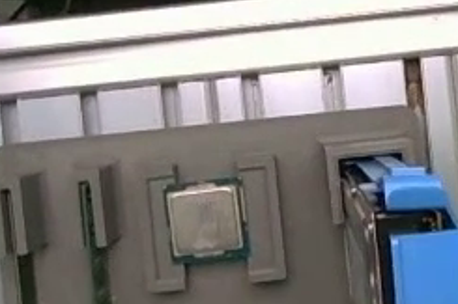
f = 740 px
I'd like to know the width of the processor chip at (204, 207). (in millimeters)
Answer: Best guess: 36 millimeters.
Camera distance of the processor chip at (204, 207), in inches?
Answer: Approximately 13.5 inches.
